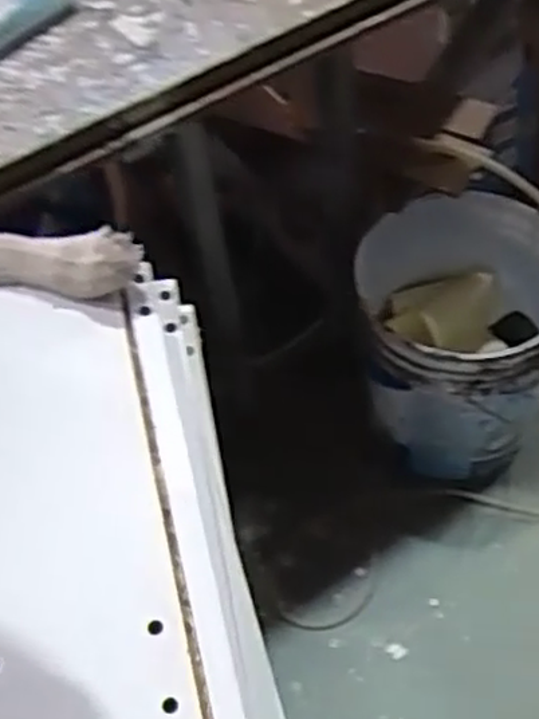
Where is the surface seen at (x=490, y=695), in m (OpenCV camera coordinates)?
(0.306, 0.467, 1.213)

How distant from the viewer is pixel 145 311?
1.471 ft

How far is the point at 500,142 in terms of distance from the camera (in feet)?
4.55

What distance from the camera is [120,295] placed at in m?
0.45

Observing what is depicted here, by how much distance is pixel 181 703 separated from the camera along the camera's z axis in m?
0.35

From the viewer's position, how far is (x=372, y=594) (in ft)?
4.25

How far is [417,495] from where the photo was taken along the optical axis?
136.0cm

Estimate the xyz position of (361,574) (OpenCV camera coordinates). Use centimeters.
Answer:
(13.6, 31.8, 131.5)

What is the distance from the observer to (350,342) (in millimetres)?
1416

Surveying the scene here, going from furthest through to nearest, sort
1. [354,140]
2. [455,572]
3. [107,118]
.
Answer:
[455,572], [354,140], [107,118]

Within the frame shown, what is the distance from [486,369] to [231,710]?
2.725ft

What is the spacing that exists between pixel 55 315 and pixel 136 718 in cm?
19.3

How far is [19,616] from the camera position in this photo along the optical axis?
1.205 ft

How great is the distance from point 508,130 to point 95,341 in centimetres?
107.9

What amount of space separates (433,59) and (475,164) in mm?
242

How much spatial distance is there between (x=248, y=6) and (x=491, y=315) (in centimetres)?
70.5

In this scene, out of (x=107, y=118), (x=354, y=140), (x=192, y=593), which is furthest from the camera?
(x=354, y=140)

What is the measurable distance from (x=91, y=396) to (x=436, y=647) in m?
0.96

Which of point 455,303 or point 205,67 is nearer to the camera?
point 205,67

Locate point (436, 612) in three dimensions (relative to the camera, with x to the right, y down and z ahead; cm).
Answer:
(24.1, 36.6, 127.8)

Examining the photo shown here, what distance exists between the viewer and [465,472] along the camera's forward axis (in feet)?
4.38

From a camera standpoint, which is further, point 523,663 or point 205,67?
point 523,663

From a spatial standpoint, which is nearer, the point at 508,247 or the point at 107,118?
the point at 107,118
